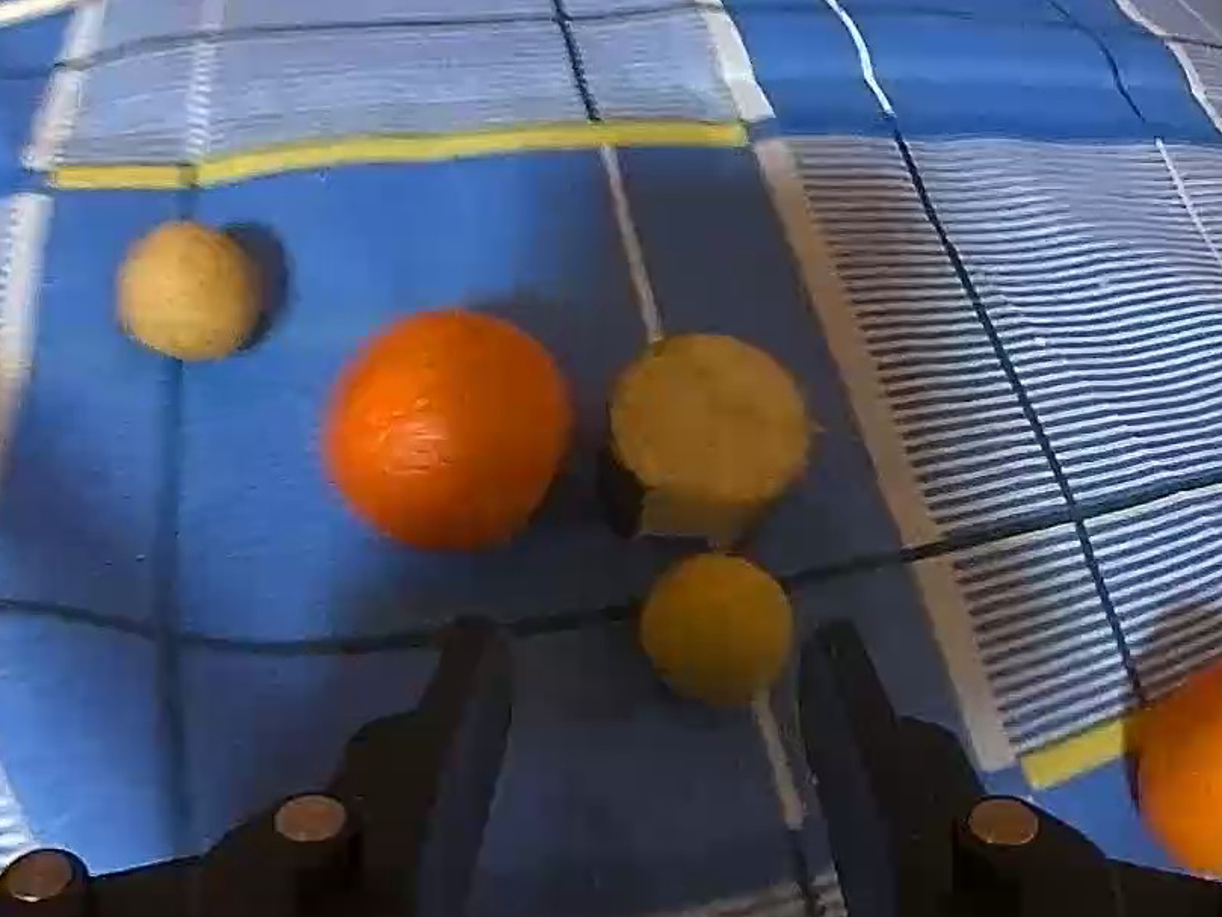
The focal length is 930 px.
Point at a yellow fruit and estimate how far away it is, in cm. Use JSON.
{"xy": [713, 615], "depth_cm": 13.8}
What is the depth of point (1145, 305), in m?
0.21
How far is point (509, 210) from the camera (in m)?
0.19
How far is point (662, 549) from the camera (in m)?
0.16
